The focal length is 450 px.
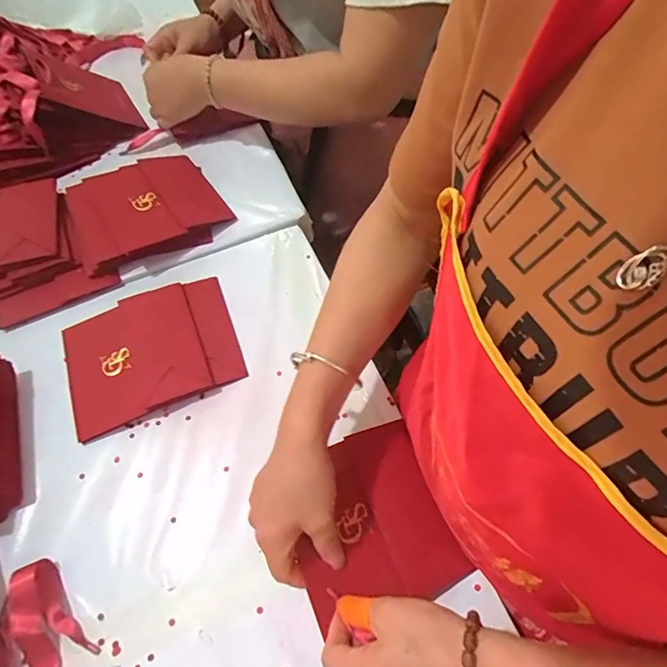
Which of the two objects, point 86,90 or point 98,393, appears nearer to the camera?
point 98,393

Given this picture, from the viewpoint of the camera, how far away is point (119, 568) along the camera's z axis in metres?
0.389

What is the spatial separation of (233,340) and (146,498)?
176 mm

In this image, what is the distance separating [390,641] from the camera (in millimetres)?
272

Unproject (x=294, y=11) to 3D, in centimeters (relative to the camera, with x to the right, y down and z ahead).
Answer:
(-4.4, -36.9, 51.9)

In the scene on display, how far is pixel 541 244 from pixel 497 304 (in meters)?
0.027

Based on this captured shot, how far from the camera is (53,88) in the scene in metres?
0.612

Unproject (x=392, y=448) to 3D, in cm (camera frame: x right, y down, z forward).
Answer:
(5.3, 10.3, 40.6)

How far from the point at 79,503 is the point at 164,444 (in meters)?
0.087

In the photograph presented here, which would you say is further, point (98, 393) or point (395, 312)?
point (98, 393)

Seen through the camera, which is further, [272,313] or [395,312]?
[272,313]

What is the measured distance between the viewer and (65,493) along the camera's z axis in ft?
1.376

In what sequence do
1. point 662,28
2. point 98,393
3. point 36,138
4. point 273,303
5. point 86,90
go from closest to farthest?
point 662,28 < point 98,393 < point 273,303 < point 36,138 < point 86,90

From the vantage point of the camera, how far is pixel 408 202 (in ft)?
1.053

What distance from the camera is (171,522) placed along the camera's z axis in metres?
0.405

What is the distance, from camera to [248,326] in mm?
502

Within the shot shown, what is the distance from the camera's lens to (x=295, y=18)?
1.728ft

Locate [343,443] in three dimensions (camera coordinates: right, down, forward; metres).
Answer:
(0.009, 0.099, 0.405)

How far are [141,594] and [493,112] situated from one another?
0.431 meters

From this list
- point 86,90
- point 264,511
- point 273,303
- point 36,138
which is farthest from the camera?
point 86,90

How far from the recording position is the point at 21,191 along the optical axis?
0.594 metres

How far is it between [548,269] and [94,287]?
514 mm

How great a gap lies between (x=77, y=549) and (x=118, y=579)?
4.5 cm
